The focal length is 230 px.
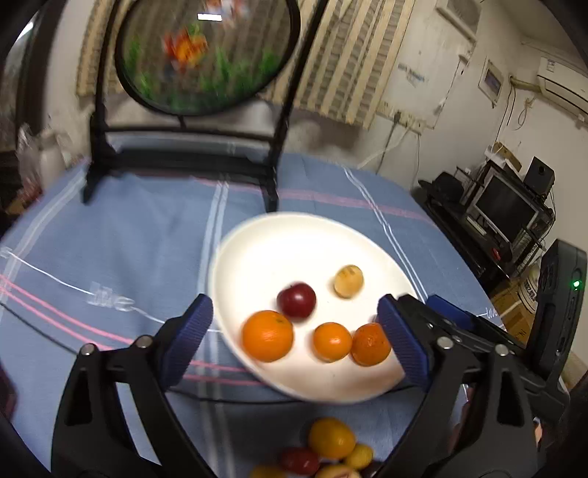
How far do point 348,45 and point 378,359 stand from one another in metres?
0.967

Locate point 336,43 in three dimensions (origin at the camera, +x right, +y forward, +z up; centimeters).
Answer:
(17.4, 67.5, 78.5)

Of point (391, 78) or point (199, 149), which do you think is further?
point (391, 78)

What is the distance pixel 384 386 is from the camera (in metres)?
0.158

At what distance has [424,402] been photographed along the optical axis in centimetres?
4.4

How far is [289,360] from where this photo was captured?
186 mm

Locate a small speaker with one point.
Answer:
[539, 175]

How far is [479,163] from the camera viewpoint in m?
1.174

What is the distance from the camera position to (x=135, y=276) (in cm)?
20.2

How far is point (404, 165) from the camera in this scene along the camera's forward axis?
3.775 feet

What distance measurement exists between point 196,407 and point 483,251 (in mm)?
1127

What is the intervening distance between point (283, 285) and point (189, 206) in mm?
190

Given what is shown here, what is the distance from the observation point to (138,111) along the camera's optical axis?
748 mm

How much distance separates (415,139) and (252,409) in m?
1.344

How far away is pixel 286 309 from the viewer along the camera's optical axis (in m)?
0.202

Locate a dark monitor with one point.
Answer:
(505, 208)

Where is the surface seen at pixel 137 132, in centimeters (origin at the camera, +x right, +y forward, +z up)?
(-26.2, 28.3, 16.9)

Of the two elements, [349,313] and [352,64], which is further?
[352,64]

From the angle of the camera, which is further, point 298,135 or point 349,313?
point 298,135
